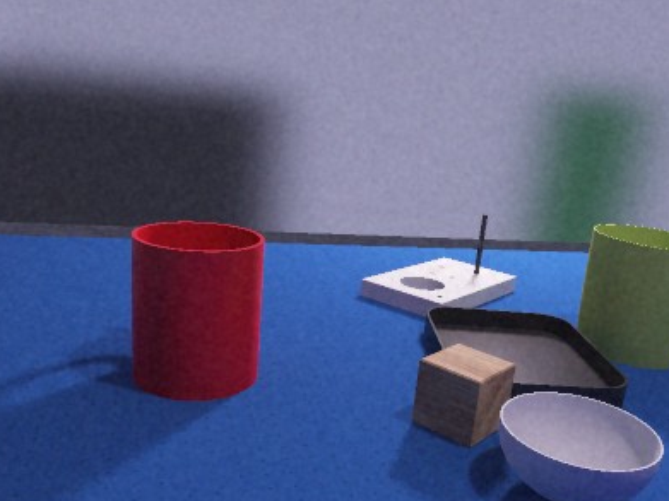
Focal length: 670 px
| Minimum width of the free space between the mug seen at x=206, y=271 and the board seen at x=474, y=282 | 8.2 in |
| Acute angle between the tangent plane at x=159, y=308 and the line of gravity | 0° |
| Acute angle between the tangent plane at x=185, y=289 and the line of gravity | 0° |
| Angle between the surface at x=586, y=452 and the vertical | 47° |
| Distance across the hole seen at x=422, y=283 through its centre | 2.0 in |
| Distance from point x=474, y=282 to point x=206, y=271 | 15.0 in |
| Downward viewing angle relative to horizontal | 14° |
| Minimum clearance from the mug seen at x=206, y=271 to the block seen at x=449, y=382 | 4.6 in |
